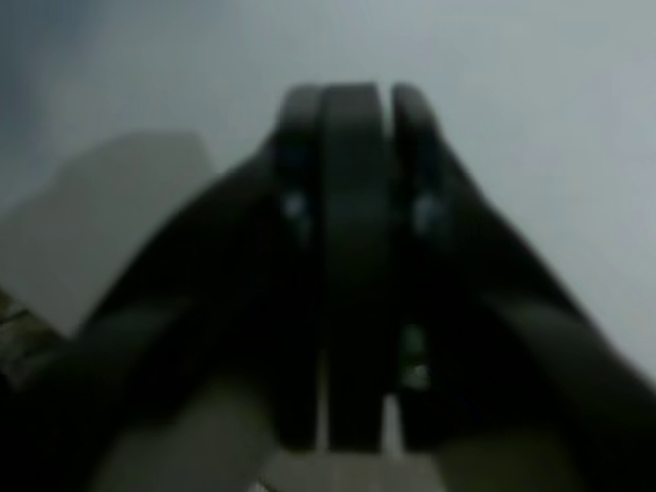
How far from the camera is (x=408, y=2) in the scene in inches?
7.06

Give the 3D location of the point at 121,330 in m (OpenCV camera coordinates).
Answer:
(-0.018, 0.007, 0.076)

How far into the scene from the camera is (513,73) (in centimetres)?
17.7

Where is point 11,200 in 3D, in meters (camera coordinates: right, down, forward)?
(-0.070, -0.010, 0.190)

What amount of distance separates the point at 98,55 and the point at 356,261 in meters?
0.118

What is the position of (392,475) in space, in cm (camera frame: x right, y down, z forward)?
(1.4, 4.7, 18.1)

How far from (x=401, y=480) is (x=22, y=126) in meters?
0.112

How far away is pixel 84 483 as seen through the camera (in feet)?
0.202

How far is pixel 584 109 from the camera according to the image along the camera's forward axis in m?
0.175

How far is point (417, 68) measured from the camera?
0.588ft

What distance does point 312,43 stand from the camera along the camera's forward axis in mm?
182

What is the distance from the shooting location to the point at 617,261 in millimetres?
174

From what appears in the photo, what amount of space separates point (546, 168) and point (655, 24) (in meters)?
0.037

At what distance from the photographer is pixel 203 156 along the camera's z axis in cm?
18.5

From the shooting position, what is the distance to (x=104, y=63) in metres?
0.187
